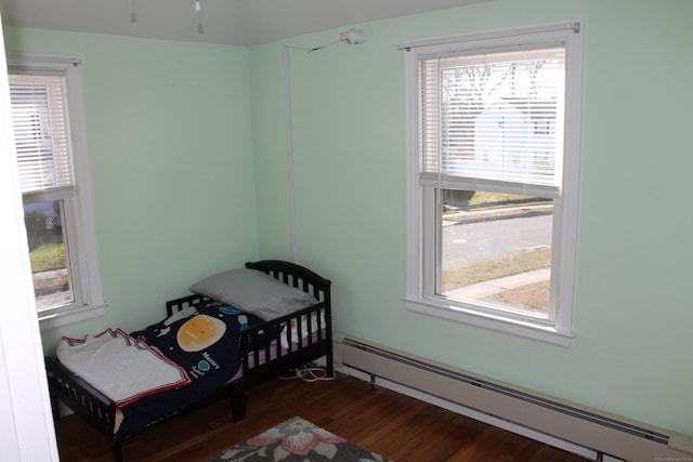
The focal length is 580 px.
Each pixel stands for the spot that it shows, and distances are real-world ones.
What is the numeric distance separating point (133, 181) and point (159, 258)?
55 cm

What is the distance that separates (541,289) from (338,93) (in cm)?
176

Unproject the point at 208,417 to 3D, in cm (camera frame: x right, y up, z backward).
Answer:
(-83, -111, -349)

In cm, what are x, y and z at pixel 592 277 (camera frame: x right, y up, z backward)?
(120, -23, -285)

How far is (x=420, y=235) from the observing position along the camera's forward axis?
140 inches

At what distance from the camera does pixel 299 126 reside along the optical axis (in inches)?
160

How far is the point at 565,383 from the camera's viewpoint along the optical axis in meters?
3.03

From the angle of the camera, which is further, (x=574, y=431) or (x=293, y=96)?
(x=293, y=96)

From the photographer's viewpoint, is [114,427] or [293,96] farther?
[293,96]

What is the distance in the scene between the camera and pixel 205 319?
11.9 ft

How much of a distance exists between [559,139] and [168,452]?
8.59 feet

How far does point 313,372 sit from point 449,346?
1083 millimetres

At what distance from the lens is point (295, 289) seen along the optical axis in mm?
3914

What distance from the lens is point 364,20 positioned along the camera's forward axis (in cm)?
354

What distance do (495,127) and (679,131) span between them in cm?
90

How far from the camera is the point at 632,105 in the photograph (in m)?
2.61

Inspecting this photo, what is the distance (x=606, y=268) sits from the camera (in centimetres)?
280

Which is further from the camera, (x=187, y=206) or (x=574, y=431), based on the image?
(x=187, y=206)

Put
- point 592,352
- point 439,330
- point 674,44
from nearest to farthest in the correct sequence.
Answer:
point 674,44, point 592,352, point 439,330

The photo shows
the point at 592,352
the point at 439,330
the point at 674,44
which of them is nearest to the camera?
the point at 674,44

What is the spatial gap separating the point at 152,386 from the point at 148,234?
1.22m

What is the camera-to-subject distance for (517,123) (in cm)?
305

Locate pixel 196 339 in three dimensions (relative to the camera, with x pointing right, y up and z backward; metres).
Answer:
(-0.90, -0.65, -3.49)
